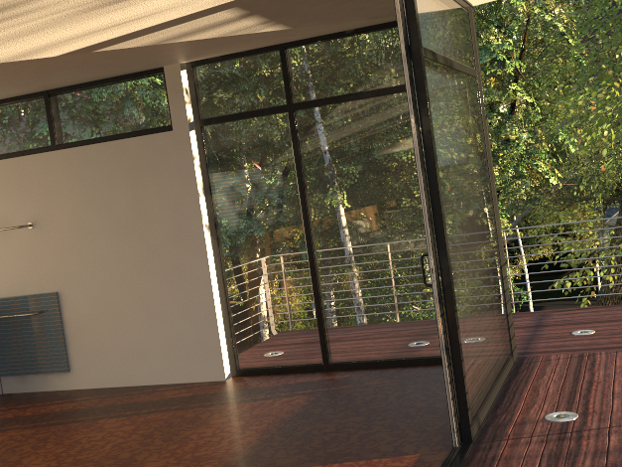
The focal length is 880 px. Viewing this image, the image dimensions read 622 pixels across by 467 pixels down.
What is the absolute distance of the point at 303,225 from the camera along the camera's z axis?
6.62 m

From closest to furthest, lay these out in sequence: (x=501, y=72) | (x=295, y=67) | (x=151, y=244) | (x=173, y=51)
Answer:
(x=173, y=51)
(x=295, y=67)
(x=151, y=244)
(x=501, y=72)

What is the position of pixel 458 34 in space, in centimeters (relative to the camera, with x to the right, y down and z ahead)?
(93, -124, 546)

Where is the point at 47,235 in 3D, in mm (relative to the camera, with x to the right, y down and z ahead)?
(-2182, 20, 7298)

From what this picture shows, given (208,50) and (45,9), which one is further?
(208,50)

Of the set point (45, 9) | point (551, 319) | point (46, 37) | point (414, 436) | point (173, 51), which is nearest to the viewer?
point (45, 9)

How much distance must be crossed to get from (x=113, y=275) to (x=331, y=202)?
6.35 ft

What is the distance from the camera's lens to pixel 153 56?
5556 millimetres

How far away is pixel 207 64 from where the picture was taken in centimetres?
676

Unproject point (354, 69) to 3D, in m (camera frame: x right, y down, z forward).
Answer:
(0.32, -1.19, 6.36)

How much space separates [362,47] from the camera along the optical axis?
249 inches

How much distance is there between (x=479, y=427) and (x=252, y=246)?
267 cm

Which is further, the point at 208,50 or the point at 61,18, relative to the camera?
the point at 208,50

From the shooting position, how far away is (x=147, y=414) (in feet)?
20.0

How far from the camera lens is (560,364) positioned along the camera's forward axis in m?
5.82

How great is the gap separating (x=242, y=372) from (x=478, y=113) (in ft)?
8.98

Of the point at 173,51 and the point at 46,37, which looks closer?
the point at 46,37

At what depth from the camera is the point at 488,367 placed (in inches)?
203

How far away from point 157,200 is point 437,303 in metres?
3.19

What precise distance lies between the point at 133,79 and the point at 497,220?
10.1 feet

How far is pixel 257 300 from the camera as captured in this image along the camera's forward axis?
681cm

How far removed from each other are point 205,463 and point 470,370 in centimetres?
152

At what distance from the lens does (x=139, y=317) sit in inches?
278
